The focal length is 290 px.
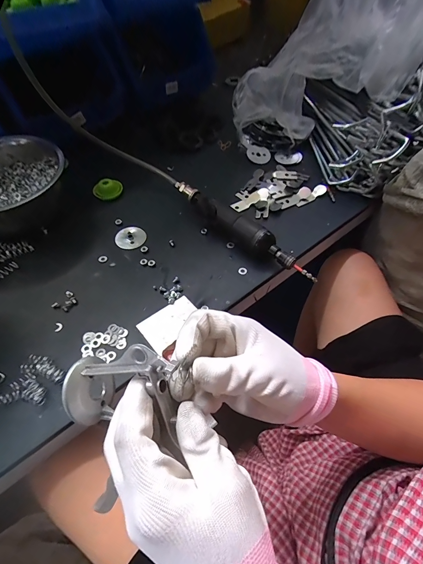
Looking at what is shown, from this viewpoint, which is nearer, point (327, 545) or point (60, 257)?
point (327, 545)

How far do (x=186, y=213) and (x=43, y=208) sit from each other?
22.2 cm

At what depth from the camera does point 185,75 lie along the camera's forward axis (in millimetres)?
717

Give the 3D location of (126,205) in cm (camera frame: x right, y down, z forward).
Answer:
(-14.4, -12.4, 52.9)

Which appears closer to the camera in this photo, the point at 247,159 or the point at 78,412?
the point at 78,412

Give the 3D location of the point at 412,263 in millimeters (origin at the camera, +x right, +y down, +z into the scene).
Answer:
(323, -24, 455)

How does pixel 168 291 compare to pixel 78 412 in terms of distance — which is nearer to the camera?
pixel 78 412

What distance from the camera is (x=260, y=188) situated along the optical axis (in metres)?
0.53

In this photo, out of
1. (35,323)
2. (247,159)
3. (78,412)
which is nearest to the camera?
(78,412)

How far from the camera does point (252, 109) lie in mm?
605

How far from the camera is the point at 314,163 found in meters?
0.61

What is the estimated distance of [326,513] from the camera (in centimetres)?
27.0

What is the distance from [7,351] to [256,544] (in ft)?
1.16

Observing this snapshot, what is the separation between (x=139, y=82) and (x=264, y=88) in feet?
0.83

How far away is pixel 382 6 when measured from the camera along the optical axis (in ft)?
1.65

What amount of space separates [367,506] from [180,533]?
0.23 metres

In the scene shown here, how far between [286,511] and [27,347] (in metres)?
0.37

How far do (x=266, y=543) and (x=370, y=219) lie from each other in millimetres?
542

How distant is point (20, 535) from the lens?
43.9 cm

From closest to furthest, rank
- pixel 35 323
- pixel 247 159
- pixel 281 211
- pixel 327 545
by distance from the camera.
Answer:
pixel 327 545
pixel 35 323
pixel 281 211
pixel 247 159

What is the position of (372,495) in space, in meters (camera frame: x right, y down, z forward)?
(0.162, 0.217, 0.257)

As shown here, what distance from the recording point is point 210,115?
71.7 centimetres

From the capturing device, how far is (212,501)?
14.2cm
